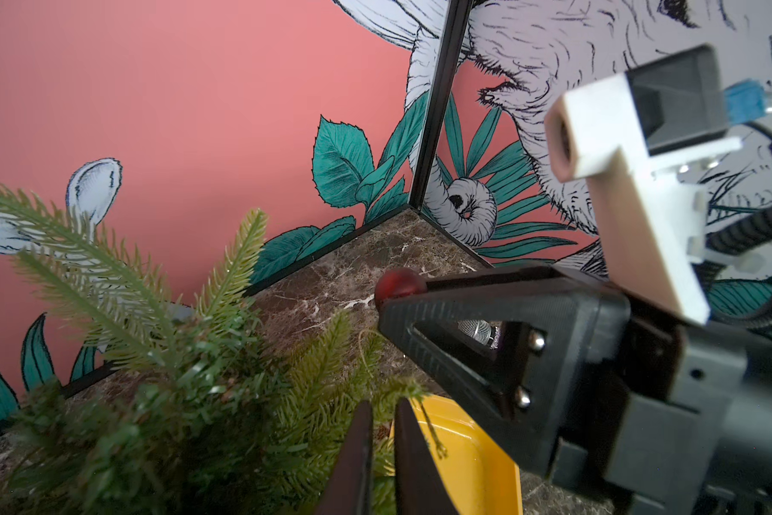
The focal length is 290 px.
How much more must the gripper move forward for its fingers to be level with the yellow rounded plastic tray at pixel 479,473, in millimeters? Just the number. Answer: 165
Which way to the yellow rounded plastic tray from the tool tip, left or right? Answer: right
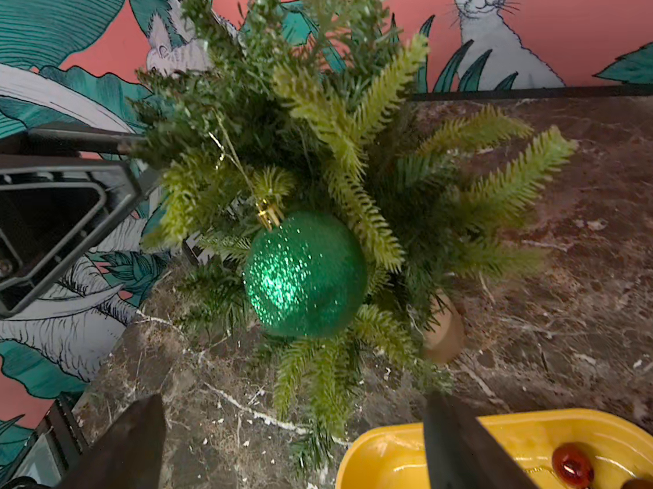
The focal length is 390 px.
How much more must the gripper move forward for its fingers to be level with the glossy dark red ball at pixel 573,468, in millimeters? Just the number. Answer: 120
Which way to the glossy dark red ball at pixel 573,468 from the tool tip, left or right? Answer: right
